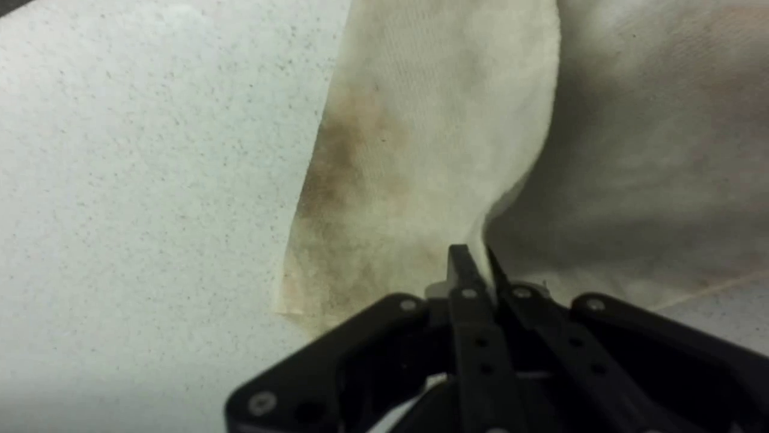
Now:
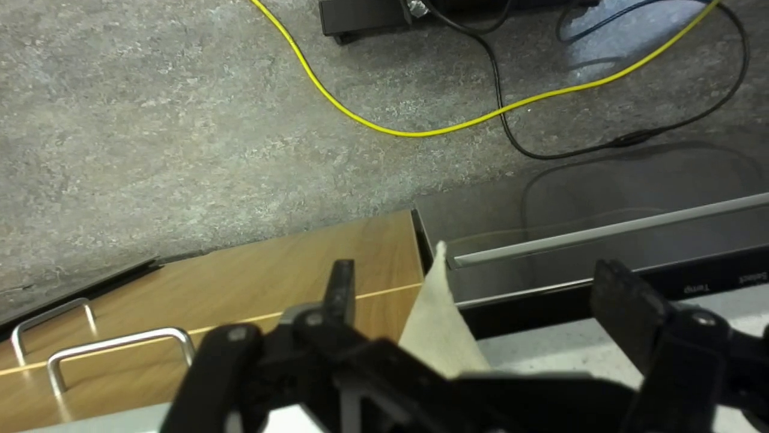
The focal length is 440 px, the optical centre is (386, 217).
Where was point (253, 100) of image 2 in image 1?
out of view
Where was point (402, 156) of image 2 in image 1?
out of view
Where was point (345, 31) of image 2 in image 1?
out of view
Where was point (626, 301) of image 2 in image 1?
on the gripper
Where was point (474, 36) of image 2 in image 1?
out of view
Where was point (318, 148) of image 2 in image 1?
out of view
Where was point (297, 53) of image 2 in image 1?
out of view
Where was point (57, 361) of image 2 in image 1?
out of view
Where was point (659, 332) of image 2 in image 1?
on the gripper
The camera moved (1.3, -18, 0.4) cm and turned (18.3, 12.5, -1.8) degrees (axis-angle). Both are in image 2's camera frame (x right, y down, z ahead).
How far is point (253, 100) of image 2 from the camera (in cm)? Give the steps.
Match in image 1: out of view, so can't triangulate
Depth ≈ 107.3 cm
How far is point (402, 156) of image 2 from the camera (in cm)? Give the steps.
Match in image 1: out of view, so can't triangulate
Depth ≈ 107.0 cm
